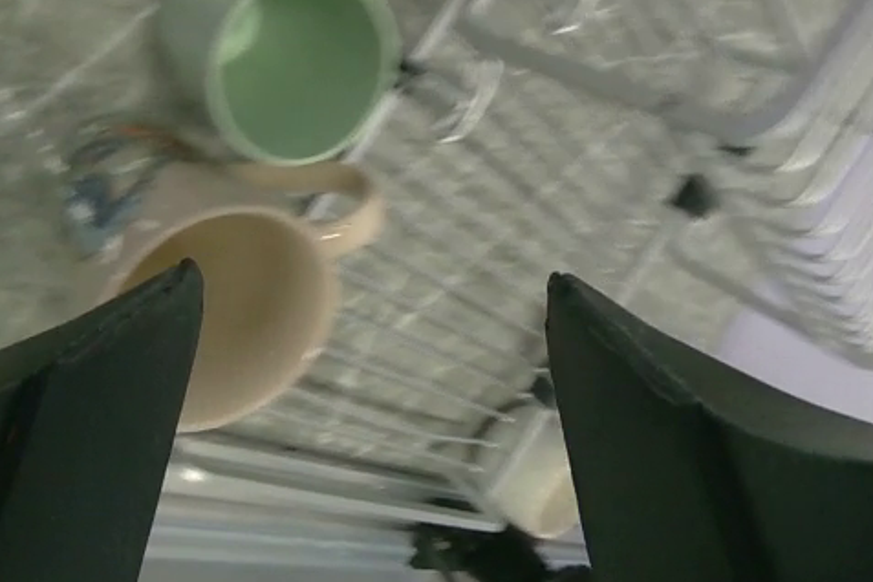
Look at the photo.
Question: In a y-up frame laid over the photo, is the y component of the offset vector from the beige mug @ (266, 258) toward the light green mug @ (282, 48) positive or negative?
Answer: positive

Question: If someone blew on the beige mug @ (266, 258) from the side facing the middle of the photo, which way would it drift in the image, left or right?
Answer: left

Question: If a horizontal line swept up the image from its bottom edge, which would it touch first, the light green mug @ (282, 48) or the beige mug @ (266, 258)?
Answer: the beige mug

